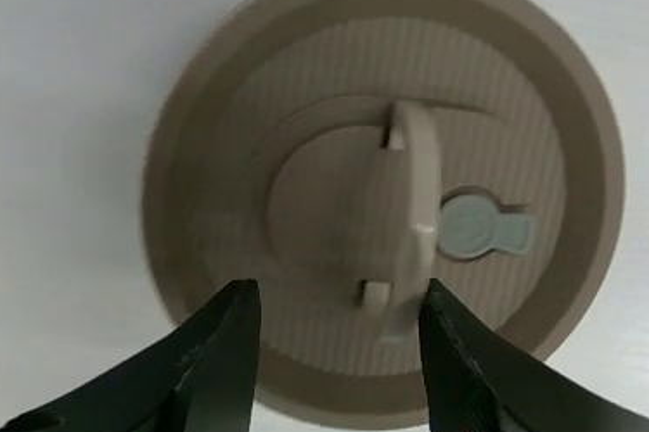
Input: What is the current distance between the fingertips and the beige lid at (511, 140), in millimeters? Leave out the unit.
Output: 55
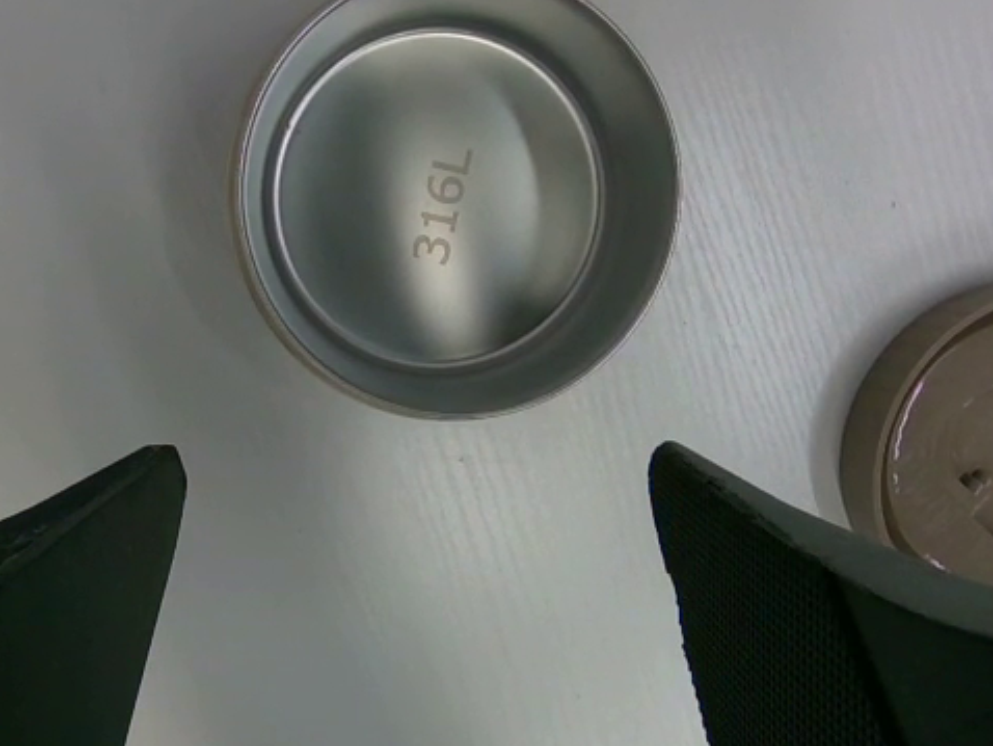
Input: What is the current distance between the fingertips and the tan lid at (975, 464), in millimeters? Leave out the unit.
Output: 226
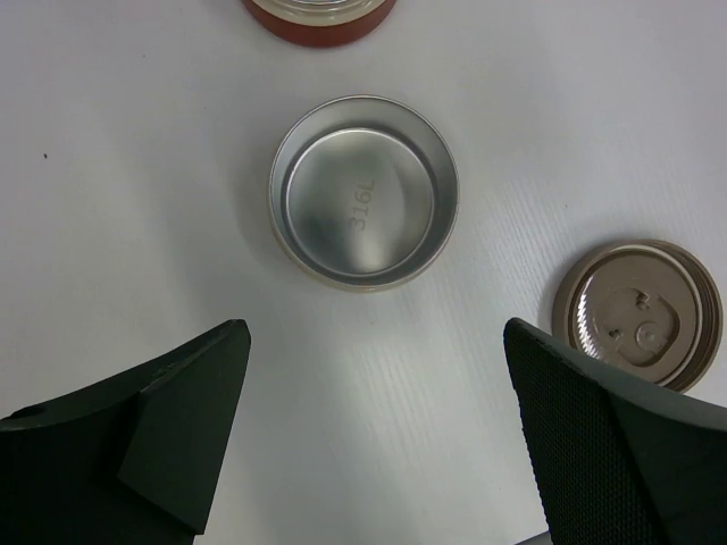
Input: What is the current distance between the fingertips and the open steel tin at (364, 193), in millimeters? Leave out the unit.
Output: 164
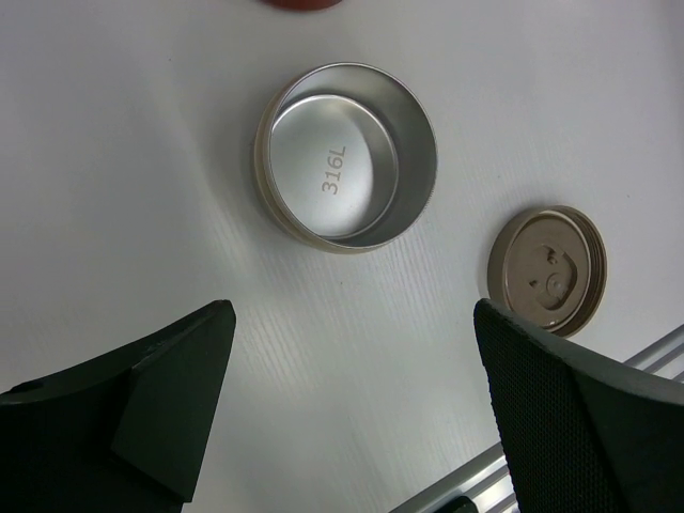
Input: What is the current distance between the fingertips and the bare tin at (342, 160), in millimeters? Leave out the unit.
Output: 166
